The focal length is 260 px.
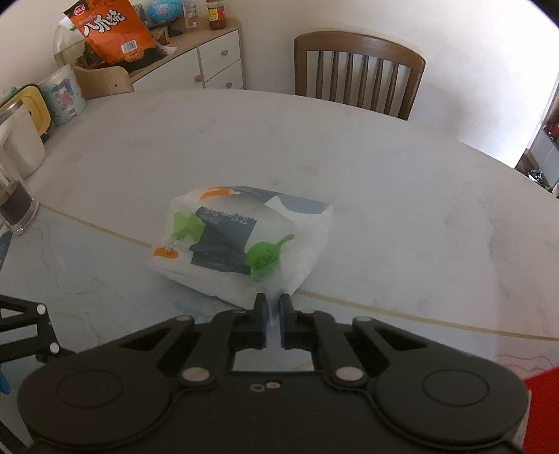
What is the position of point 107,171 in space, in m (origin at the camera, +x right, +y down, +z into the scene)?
(-0.216, -0.088, 0.280)

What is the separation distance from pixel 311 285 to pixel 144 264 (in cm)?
13.9

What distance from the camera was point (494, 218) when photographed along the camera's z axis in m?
0.222

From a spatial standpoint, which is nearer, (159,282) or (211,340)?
(211,340)

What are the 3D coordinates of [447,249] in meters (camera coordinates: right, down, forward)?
(0.160, 0.009, 0.203)

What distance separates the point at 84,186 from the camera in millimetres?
267

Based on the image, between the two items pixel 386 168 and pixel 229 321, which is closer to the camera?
pixel 229 321

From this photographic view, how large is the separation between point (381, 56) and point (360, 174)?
2.341ft

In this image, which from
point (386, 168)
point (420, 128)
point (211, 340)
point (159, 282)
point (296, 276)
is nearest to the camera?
point (211, 340)

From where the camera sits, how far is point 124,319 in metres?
0.174

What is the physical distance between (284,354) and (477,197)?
0.920 ft

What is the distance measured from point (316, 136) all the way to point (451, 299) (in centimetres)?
23.1

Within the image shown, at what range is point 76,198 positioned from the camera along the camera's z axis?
256 millimetres

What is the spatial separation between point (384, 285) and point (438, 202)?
0.410ft

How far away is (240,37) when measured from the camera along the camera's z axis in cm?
77.3

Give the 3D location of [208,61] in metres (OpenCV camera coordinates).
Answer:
(-0.207, -0.558, 0.664)

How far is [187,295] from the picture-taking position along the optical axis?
0.612 feet

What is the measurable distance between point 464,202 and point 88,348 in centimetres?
39.6

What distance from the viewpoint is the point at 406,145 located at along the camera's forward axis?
0.290 metres

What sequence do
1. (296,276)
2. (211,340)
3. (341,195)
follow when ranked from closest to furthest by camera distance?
1. (211,340)
2. (296,276)
3. (341,195)

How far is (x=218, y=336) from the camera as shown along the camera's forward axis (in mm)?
75

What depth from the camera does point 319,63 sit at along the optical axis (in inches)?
28.59

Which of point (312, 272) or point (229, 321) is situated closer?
point (229, 321)
